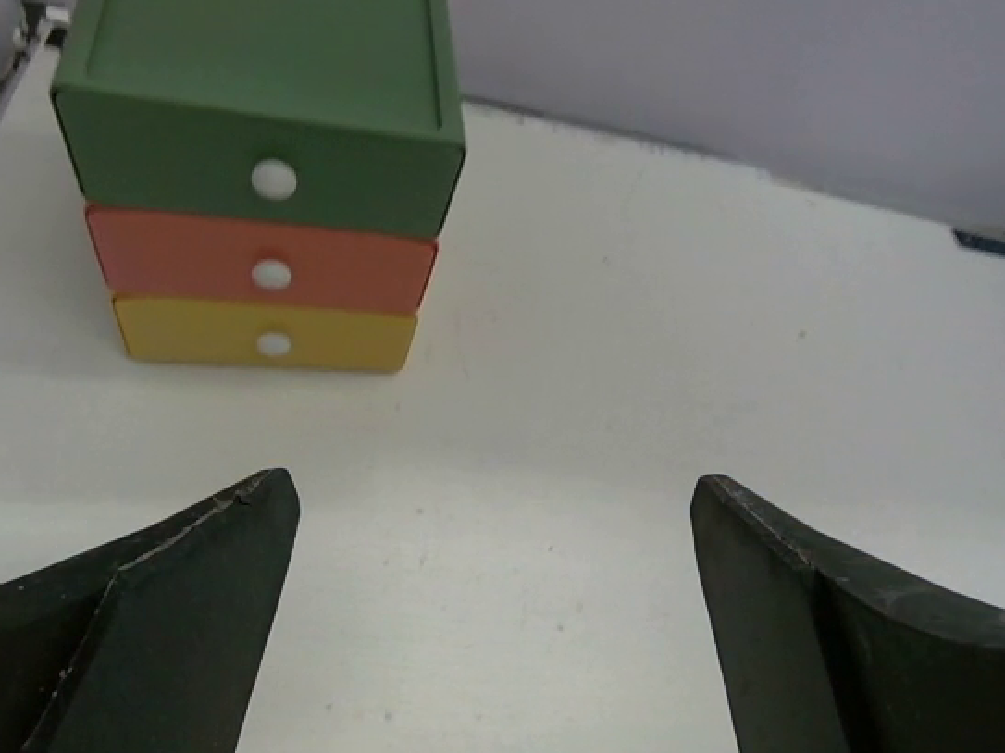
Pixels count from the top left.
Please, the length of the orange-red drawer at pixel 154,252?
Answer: 18 cm.
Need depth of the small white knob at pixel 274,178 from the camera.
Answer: 36 cm.
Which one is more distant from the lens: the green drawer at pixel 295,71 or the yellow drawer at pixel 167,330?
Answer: The yellow drawer.
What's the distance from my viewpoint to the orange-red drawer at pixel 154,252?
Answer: 40 cm.
